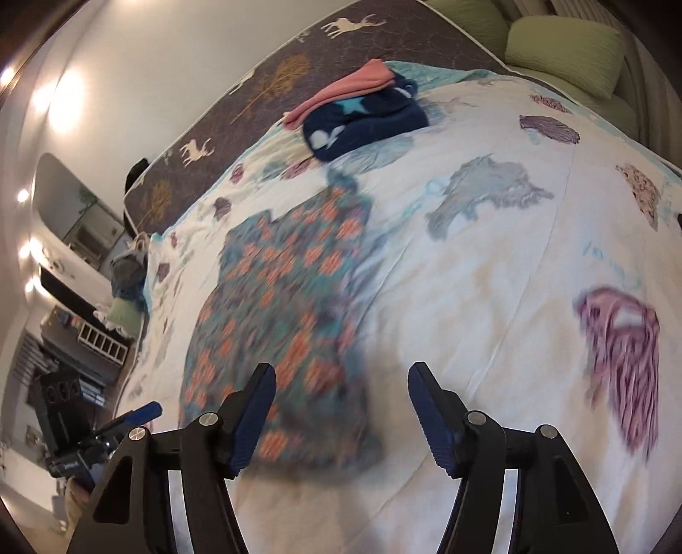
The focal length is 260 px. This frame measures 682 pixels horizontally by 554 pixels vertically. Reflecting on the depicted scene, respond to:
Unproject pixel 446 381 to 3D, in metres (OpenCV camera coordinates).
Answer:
(0.054, 0.042, 0.127)

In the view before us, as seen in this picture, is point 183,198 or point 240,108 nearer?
point 240,108

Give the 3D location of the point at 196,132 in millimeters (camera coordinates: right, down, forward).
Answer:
(-756, -870, 1006)

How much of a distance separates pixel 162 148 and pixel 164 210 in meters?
0.41

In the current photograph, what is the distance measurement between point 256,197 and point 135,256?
1.09 meters

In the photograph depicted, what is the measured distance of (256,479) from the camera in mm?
154

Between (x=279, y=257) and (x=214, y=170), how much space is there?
104.0 centimetres

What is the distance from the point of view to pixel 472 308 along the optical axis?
0.14m

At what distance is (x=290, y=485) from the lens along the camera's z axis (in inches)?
5.50

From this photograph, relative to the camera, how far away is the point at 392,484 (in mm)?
112

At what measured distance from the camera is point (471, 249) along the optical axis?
163 millimetres

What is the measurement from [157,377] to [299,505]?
1.202 ft

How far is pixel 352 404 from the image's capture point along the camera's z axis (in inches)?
5.87

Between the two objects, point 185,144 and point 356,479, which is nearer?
point 356,479

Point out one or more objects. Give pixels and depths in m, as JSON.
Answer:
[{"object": "quilt", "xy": [490, 264], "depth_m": 0.149}]

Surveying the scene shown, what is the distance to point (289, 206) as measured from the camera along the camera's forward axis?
1.223ft

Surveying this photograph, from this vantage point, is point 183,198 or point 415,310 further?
point 183,198

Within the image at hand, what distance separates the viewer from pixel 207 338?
0.921ft
